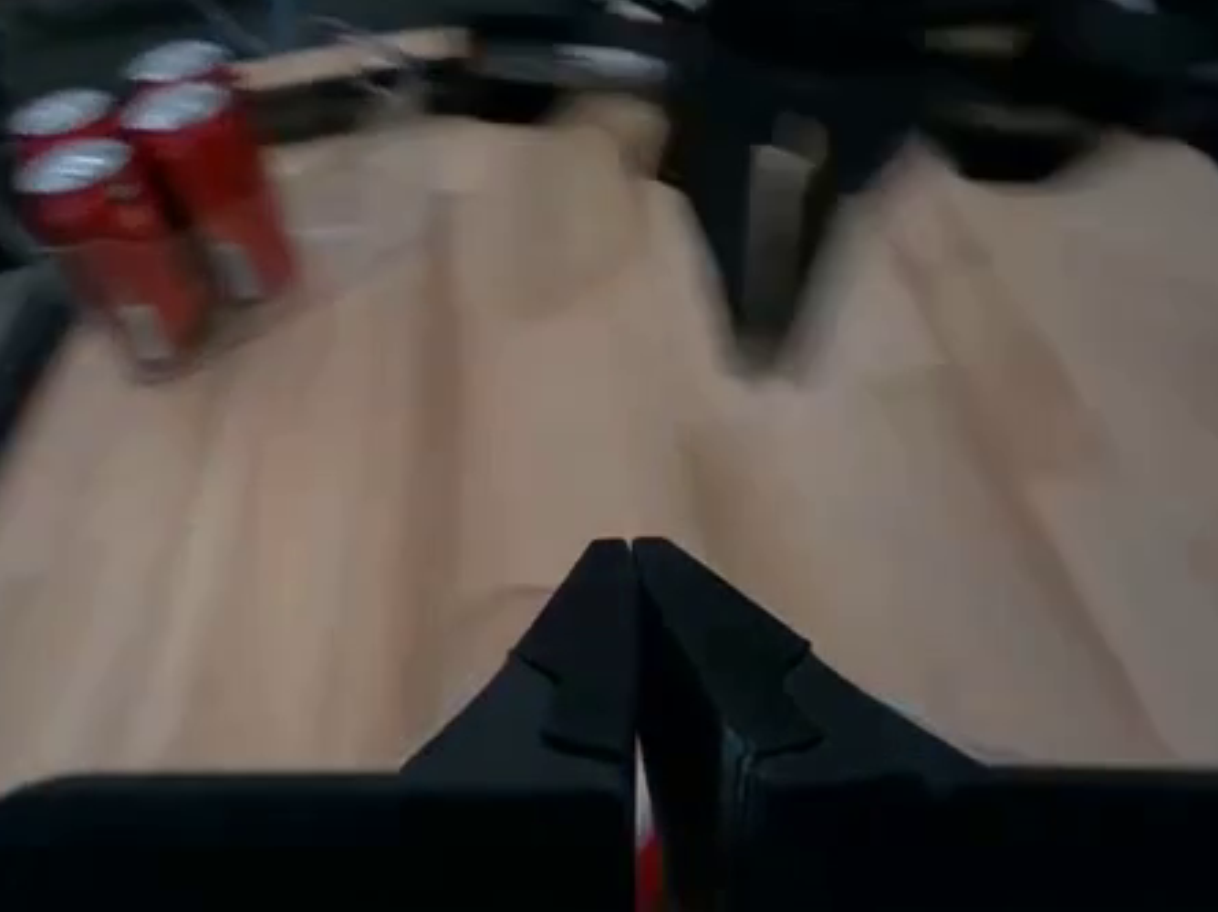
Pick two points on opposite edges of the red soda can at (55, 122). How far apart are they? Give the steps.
Actual size ≈ 6.0 cm
Opposite edges: (11, 134), (114, 106)
Size in pixels = √((114 - 11)² + (134 - 106)²) = 107 px
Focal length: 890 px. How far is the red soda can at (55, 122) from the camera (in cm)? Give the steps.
Distance = focal length × actual size / size in pixels = 890 × 6.0 / 107 = 49.9 cm
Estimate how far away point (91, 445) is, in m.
0.507
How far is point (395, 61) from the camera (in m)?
0.783
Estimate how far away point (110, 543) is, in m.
0.451
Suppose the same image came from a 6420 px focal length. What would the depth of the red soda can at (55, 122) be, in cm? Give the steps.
Distance = focal length × actual size / size in pixels = 6420 × 6.0 / 107 = 360.0 cm
